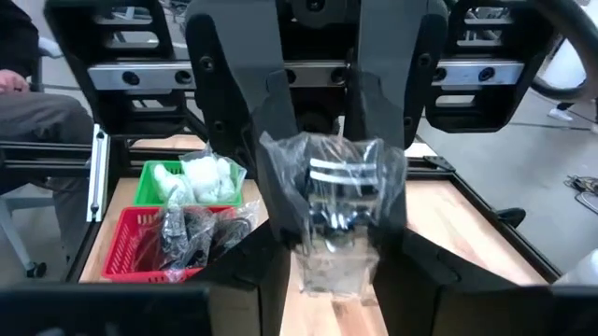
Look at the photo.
(1) How far apart sideways are the gripper tips and the green tray seen at x=146, y=196, and in what direction? Round it. Say it as you would aloud.
Solution: left twenty-five centimetres
(2) How far apart sideways are the gripper tips and the red tray seen at x=119, y=272, and in what direction? Round it. Say it as you would aloud.
Solution: left twenty-three centimetres
(3) What is the remaining forward travel for the fingers to reach the green tray seen at x=146, y=196? Round it. Say it as you would aloud.
Solution: thirty-two centimetres
(4) Ignoring left-right and up-down, how far ahead of the fingers along the tool axis is the red tray seen at x=119, y=272? Round it. Say it as you would aloud.
Solution: twenty centimetres
